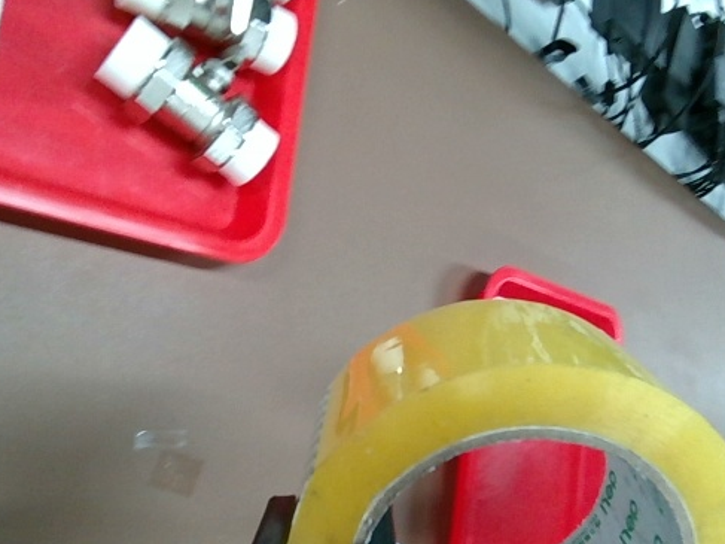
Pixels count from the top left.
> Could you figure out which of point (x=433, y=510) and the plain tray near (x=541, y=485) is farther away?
The plain tray near (x=541, y=485).
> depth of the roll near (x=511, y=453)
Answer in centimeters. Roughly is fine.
Approximately 56 cm.
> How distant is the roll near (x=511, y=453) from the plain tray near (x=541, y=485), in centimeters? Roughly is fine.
Approximately 7 cm.
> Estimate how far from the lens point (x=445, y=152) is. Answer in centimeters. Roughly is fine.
Approximately 55 cm.
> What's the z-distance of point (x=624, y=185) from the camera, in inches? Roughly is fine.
Approximately 31 in.
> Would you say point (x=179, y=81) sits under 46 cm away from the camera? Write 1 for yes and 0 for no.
1
